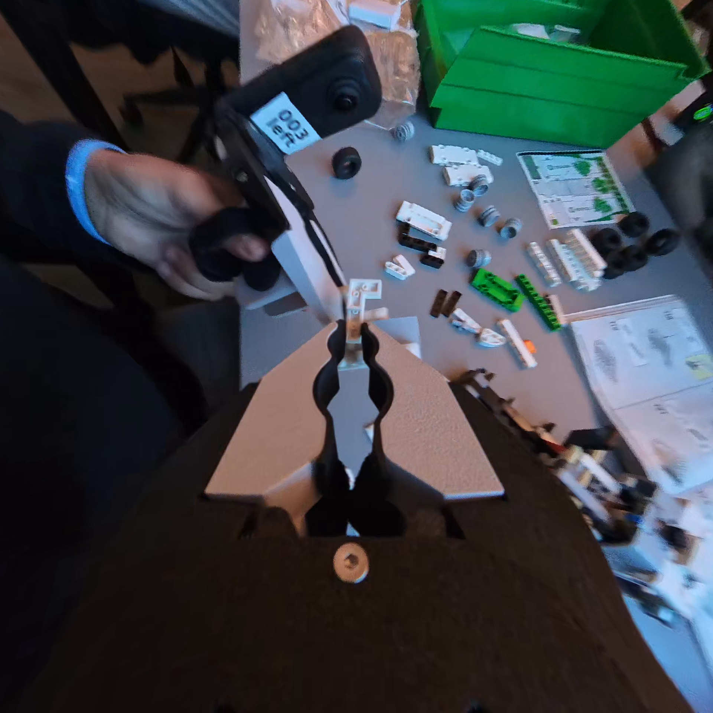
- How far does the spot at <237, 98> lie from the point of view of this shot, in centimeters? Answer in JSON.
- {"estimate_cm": 19.3}
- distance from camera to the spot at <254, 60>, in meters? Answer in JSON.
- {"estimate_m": 0.347}
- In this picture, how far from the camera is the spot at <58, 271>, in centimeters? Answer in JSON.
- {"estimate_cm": 67.0}
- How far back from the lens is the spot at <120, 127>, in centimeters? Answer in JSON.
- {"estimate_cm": 109.5}
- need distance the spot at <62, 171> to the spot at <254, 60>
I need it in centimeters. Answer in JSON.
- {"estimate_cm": 26.8}
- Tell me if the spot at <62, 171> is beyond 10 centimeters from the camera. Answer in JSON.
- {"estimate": true}
